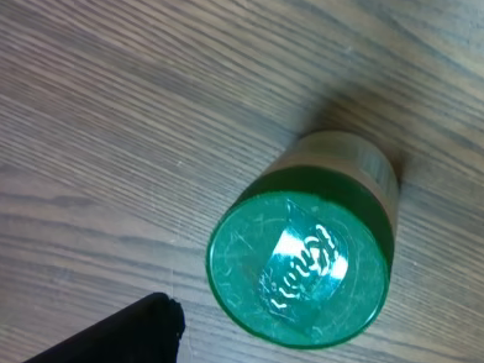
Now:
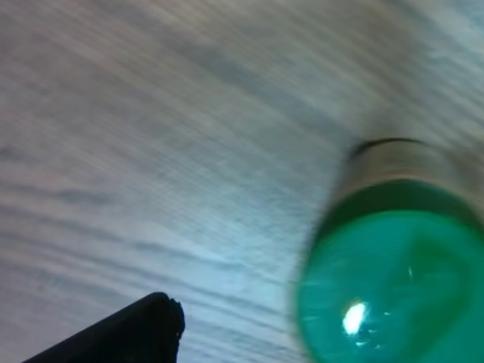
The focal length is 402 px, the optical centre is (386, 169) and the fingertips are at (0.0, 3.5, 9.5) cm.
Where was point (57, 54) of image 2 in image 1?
[29, 83]
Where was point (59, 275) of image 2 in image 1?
[65, 269]
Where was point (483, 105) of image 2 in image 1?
[394, 90]
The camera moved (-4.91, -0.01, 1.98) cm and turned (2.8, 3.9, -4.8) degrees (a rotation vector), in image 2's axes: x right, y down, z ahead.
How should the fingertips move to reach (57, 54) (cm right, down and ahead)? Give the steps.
Match in image 1: (29, 83)
Lens distortion: small
Without the rotation = (29, 83) rotated by (-2.8, -3.9, 4.8) degrees = (-10, 66)
Shift in x = -10 - 57 = -67 px
Pixels from centre = -10 - 386 = -396 px
Depth = (focal length × move right - pixels from centre × move ahead) / shift = (402 × (-4.91) - (-396) × 1.98) / (-67) = (-1973.82 - (-784.08)) / (-67) = -1189.74 / (-67) = 17.8 cm
Right of the camera ≈ -14.8 cm
Down from the camera ≈ -5.2 cm
From the fingertips = (right, down, depth) - fingertips = (-14.8, -5.2, 17.8) - (0.0, 3.5, 9.5) = (-14.8, -8.7, 8.3) cm
If I closed now, would that point be between the fingertips? no
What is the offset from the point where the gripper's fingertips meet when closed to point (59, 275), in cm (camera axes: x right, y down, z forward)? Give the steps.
Match in image 1: (65, 269)
Lens distortion: small
Without the rotation = (65, 269) rotated by (-2.8, -3.9, 4.8) degrees = (4, 266)
Shift in x = 4 - 59 = -55 px
Pixels from centre = 4 - 386 = -382 px
Depth = (focal length × move right - pixels from centre × move ahead) / shift = (402 × (-4.91) - (-382) × 1.98) / (-55) = (-1973.82 - (-756.36)) / (-55) = -1217.46 / (-55) = 22.1 cm
Right of the camera ≈ -18.2 cm
Down from the camera ≈ 5.9 cm
From the fingertips = (right, down, depth) - fingertips = (-18.2, 5.9, 22.1) - (0.0, 3.5, 9.5) = (-18.2, 2.4, 12.6) cm
If I closed now, would that point be between the fingertips? no
